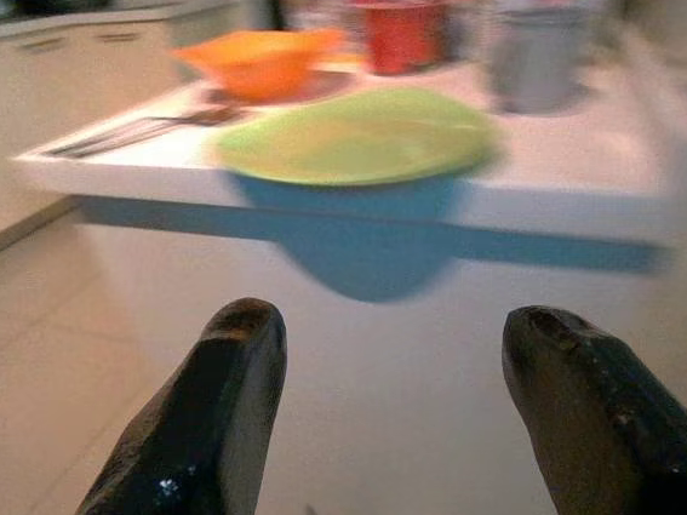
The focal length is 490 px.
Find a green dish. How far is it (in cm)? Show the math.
Location: (351, 153)
Edges: (222, 163), (487, 118)
Apparent size = √((487 - 222)² + (163 - 118)²) = 269 px
Real size ≈ 20.2 cm
Distance from the camera = focal length · real size / apparent size = 490 · 20.2 / 269 = 36.8 cm
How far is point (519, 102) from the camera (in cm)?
42.6
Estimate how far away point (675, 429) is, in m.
0.06
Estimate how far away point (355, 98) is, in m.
0.47
